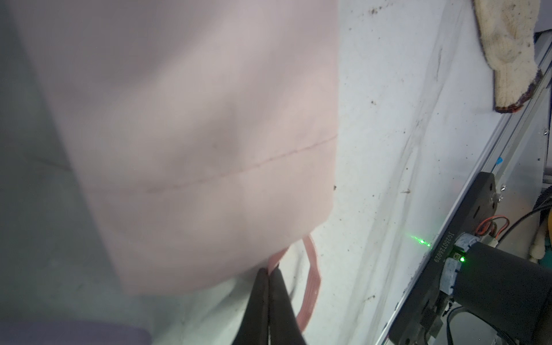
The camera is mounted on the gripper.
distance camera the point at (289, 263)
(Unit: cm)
10
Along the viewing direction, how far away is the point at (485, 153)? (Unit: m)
0.21
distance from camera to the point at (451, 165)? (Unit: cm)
18
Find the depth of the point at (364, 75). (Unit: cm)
11
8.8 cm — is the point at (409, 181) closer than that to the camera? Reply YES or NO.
NO.
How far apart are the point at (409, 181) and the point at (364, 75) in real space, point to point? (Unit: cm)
9
